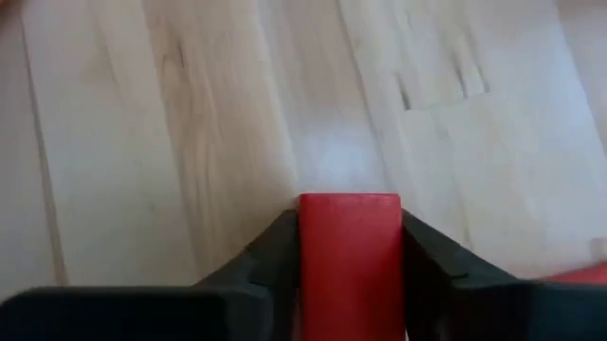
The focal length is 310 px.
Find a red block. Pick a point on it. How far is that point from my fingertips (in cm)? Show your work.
Where the fingertips would meet: at (337, 224), depth ≈ 10.9 cm
Red block: at (350, 256), depth ≈ 8.7 cm
Ahead = object depth − fingertip depth = 8.7 − 10.9 = -2.2 cm
Right of the fingertips ≈ 0.2 cm
Down from the fingertips ≈ 0.5 cm
Distance = √(ahead² + right² + down²) = √((-2.2)² + 0.2² + 0.5²) = 2.3 cm
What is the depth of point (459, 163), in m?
0.13
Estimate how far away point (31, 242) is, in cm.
10.7
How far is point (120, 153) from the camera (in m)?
0.11
